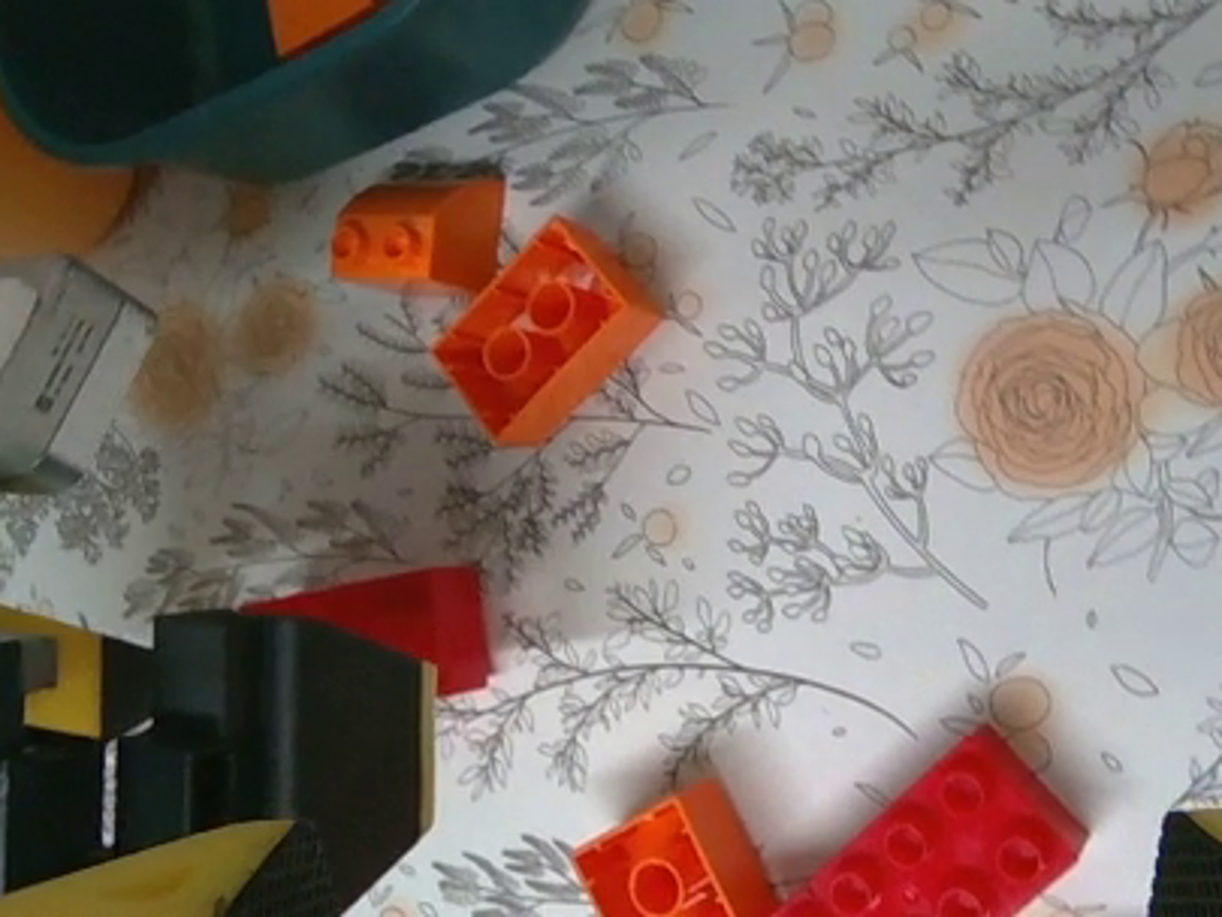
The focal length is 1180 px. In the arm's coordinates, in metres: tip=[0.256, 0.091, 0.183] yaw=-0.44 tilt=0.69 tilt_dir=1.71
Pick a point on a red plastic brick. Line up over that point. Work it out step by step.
Red plastic brick: at (979, 837)
Going straight down, the gripper lands at: (1067, 677)
Gap right in the image ~ -0.015 m
Gap up in the image ~ -0.031 m
Image right, in the arm's axes = (cos(yaw), sin(yaw)) = (cos(-0.44), sin(-0.44)) = (0.905, -0.426)
Image up, in the arm's axes = (-sin(yaw), cos(yaw)) = (0.426, 0.905)
Move = gap right * image right + gap up * image up = -0.015 * (0.905, -0.426) + (-0.031) * (0.426, 0.905) = (-0.027, -0.022) m
Target = tip + move = (0.256, 0.091) + (-0.027, -0.022) = (0.229, 0.069) m
Distance to move = sqrt((-0.027)**2 + (-0.022)**2) = 0.035 m
Lined up before moving (within 0.02 m)? 0.035 >= 0.02, so no
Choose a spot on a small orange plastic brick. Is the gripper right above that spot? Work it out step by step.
Small orange plastic brick: at (677, 882)
Going straight down, the gripper lands at: (1067, 677)
Gap right in the image ~ -0.082 m
Gap up in the image ~ -0.044 m
Image right, in the arm's axes = (cos(yaw), sin(yaw)) = (cos(-0.44), sin(-0.44)) = (0.905, -0.426)
Image up, in the arm's axes = (-sin(yaw), cos(yaw)) = (0.426, 0.905)
Move = gap right * image right + gap up * image up = -0.082 * (0.905, -0.426) + (-0.044) * (0.426, 0.905) = (-0.093, -0.005) m
Target = tip + move = (0.256, 0.091) + (-0.093, -0.005) = (0.163, 0.086) m
Distance to move = sqrt((-0.093)**2 + (-0.005)**2) = 0.093 m
Lined up (within 0.02 m)? 0.093 >= 0.02, so no
